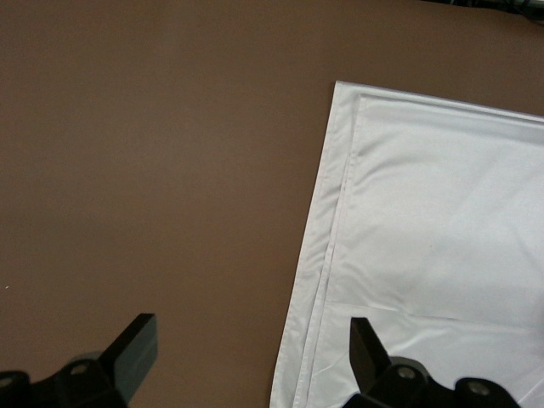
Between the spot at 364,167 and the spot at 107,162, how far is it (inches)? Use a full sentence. The vector from the spot at 107,162 to the spot at 364,167 has a length of 17.6 in.
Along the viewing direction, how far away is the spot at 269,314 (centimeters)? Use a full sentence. The camera sees the spot at 269,314 at a depth of 58.0 cm.
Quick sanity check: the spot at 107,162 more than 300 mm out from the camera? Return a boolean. True
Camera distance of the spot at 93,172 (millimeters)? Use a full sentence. The spot at 93,172 appears at a camera distance of 579 mm.
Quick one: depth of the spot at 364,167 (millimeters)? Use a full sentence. Seen from the camera, the spot at 364,167 lies at a depth of 557 mm.
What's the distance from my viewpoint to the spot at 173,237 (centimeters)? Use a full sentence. Relative to the camera, the spot at 173,237 sits at a depth of 57.9 cm.
